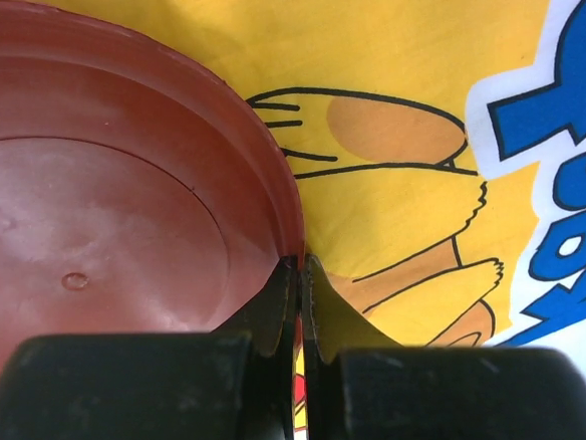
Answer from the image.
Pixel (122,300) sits 0.140 meters from the camera.
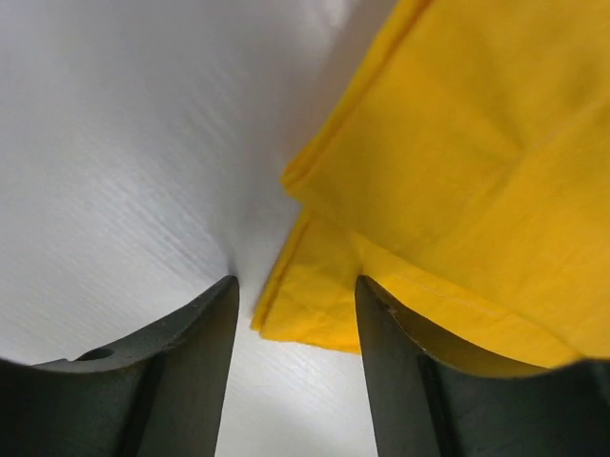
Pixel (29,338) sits 0.158 meters from the camera.
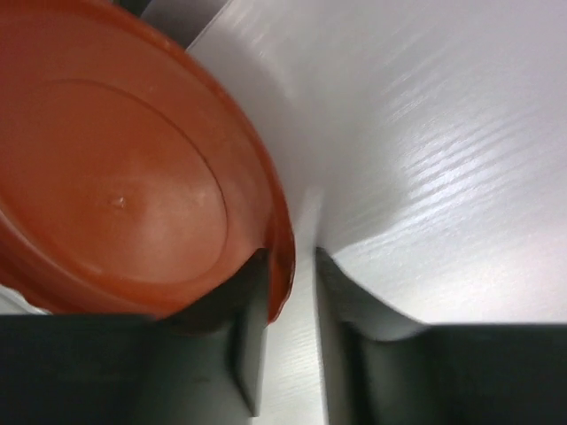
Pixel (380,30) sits 0.100 meters from the camera.
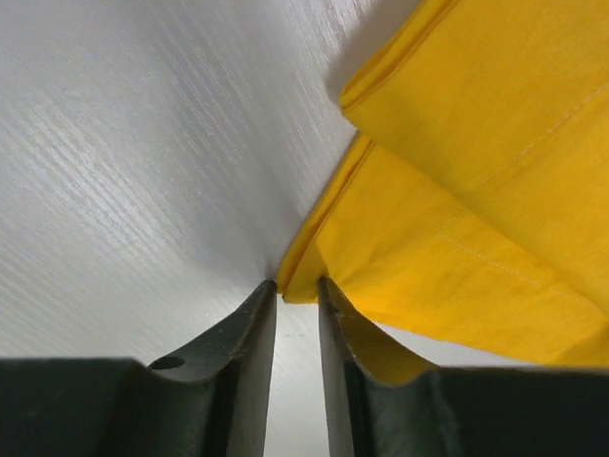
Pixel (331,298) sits 0.118 meters from the camera.
